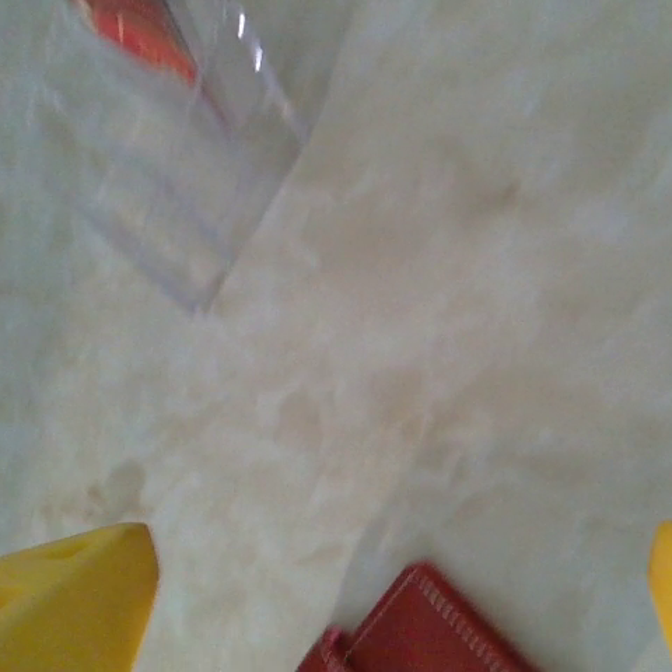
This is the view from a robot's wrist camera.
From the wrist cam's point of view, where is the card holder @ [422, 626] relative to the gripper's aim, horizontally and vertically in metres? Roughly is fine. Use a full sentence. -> The end effector points straight at the card holder @ [422, 626] after shifting 0.01 m to the right and 0.09 m down.
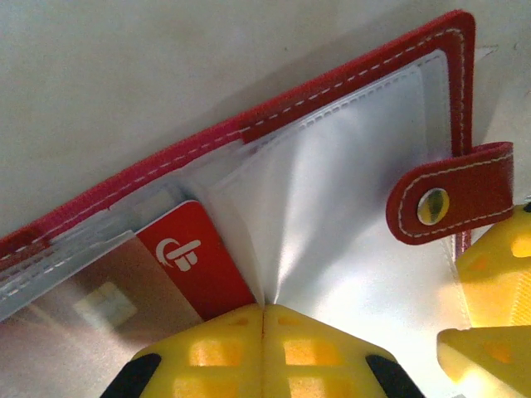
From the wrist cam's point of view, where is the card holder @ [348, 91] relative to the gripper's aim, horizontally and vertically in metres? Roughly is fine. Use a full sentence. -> The end effector points straight at the card holder @ [348, 91] after shifting 0.02 m to the right and 0.06 m up.
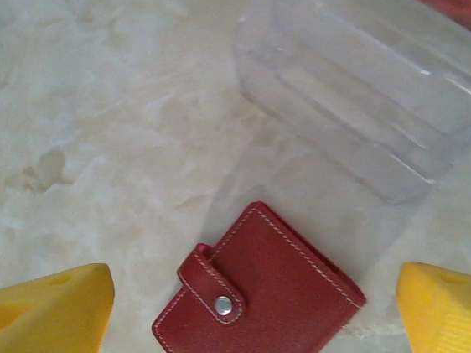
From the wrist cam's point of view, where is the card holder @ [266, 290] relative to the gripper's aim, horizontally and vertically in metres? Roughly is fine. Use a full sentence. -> The end effector points straight at the card holder @ [266, 290] after shifting 0.01 m to the right and 0.07 m down.
